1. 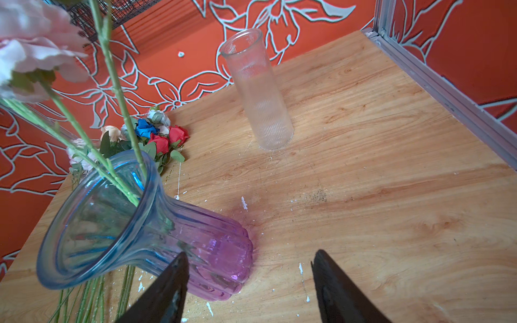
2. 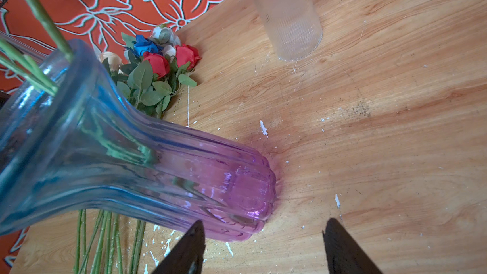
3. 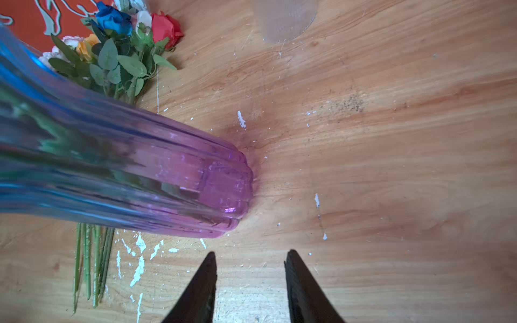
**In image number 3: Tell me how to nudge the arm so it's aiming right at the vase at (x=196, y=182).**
It needs 43 mm to the left and 6 mm up.

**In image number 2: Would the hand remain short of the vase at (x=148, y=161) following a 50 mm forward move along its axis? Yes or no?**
No

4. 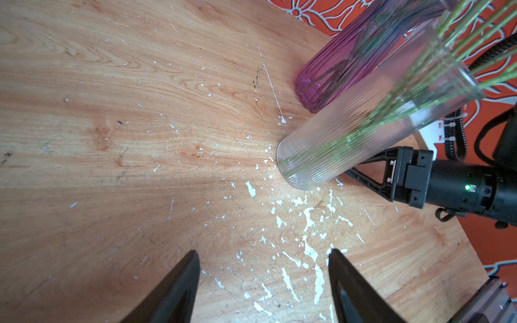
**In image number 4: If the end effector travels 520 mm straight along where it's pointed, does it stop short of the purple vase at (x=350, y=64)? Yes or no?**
No

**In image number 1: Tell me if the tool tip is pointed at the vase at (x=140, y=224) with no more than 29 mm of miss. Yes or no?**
No

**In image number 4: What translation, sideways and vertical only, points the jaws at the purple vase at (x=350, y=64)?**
The move is 145 mm to the right and 79 mm up.

